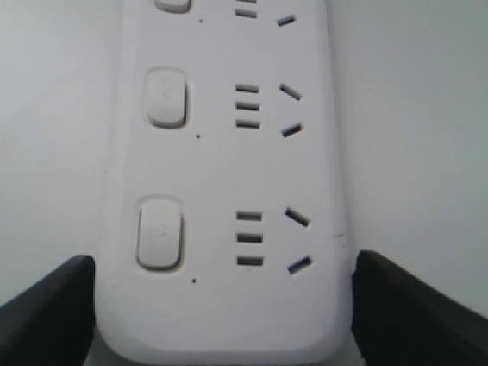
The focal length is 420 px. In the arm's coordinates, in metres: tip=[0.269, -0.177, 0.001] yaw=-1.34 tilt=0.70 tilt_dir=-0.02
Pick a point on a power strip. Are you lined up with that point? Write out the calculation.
Power strip: pixel (222, 173)
Spot straight below the gripper: (226, 301)
Error right in the picture ≈ -0.003 m
Error up in the picture ≈ 0.036 m
Picture right, in the arm's axes = (cos(yaw), sin(yaw)) = (cos(-1.34), sin(-1.34)) = (0.229, -0.973)
Picture up, in the arm's axes = (-sin(yaw), cos(yaw)) = (0.973, 0.229)
Move = error right × picture right + error up × picture up = -0.003 × (0.229, -0.973) + 0.036 × (0.973, 0.229) = (0.034, 0.011) m
Target = tip + move = (0.269, -0.177) + (0.034, 0.011) = (0.303, -0.166) m
Distance to move = √(0.034² + 0.011²) = 0.036 m
Lined up (within 0.02 m)? 0.036 ≥ 0.02, so no
